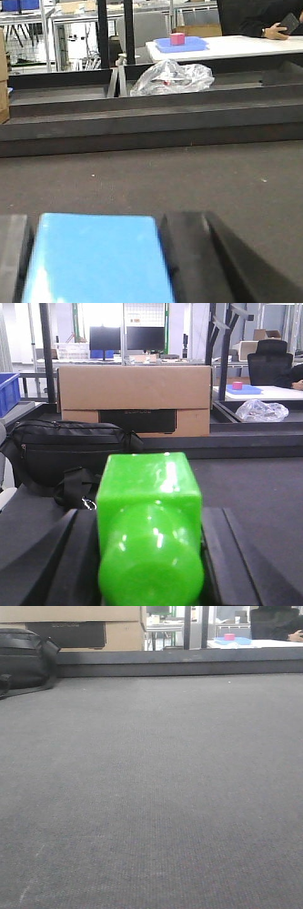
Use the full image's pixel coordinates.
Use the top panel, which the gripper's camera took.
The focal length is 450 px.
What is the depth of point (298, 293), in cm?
8.2
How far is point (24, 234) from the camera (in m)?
0.097
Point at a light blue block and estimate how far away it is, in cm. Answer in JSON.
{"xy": [97, 270], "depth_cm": 8.5}
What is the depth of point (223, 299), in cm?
8.2
